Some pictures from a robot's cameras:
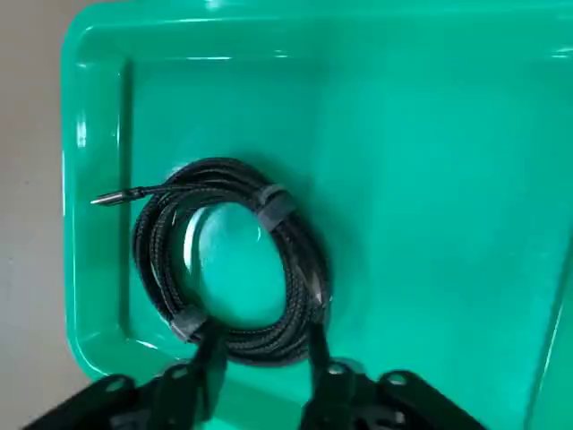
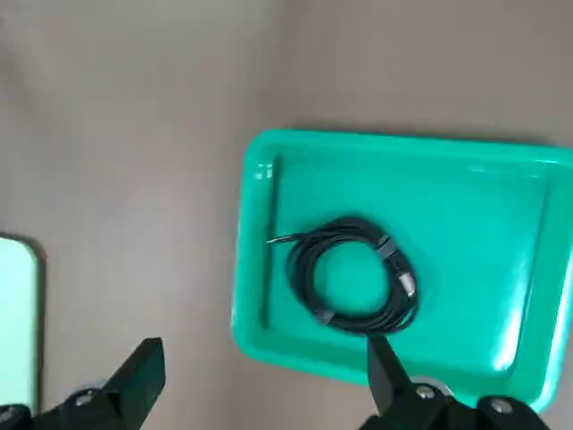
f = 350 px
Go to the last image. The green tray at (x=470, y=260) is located 284mm from the end effector's fingertips.
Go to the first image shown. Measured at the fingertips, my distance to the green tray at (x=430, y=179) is 112mm.
